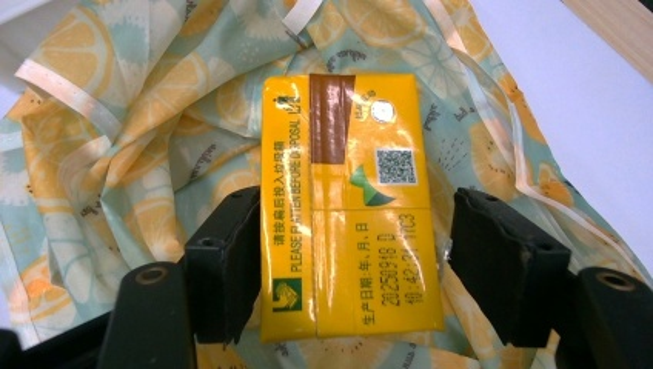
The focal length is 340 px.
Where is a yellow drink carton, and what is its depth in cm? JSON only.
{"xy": [347, 208], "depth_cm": 8.4}
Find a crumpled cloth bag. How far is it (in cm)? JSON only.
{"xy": [130, 154], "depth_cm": 13.5}
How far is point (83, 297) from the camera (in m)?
0.109
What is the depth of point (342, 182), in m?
0.085
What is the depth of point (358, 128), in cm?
8.8
